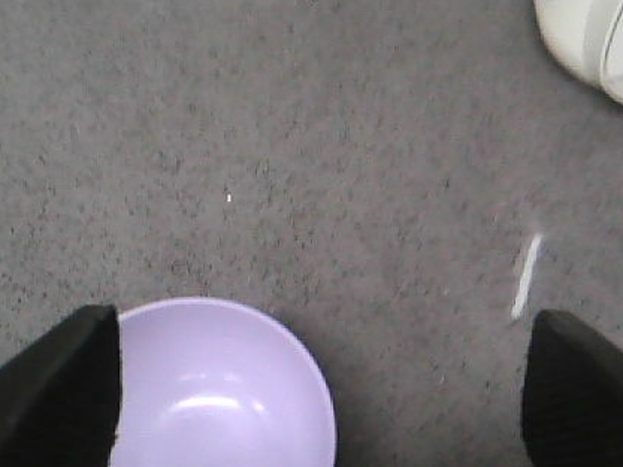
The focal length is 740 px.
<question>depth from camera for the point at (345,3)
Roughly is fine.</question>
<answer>Around 591mm.</answer>
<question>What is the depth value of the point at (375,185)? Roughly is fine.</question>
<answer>Around 475mm.</answer>
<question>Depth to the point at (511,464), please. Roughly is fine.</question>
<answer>Around 374mm.</answer>
